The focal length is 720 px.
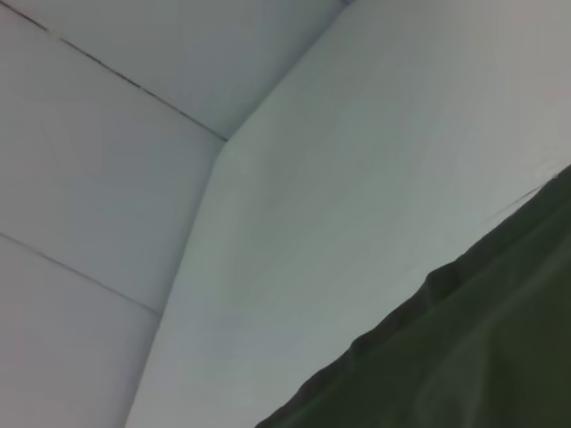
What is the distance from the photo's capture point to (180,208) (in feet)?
4.086

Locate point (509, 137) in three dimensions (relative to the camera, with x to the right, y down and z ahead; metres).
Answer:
(0.159, -0.054, 0.522)

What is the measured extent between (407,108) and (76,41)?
2.332 ft

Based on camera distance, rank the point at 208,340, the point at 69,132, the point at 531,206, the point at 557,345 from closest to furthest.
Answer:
1. the point at 557,345
2. the point at 531,206
3. the point at 208,340
4. the point at 69,132

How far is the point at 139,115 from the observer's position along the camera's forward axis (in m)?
1.266

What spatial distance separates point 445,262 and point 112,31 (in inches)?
33.93

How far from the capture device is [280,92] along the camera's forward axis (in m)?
1.185

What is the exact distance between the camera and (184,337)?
3.132ft

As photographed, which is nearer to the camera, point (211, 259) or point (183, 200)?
point (211, 259)

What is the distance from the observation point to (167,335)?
103.3 cm

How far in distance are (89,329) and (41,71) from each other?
43.6cm

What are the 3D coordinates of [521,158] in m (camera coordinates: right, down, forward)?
(0.159, -0.037, 0.496)

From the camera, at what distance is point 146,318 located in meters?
1.115

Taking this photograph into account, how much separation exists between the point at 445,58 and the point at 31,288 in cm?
66.6

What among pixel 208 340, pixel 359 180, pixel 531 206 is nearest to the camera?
pixel 531 206

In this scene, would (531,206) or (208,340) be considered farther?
(208,340)

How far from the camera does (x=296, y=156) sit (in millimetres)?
936

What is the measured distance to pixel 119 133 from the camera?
1226mm

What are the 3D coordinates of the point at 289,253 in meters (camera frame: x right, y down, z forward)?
(0.005, 0.043, 0.778)

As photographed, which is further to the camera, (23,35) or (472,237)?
(23,35)

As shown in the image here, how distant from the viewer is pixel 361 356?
53.9cm

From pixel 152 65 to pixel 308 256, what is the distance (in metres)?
0.642

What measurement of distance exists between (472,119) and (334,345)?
212 millimetres
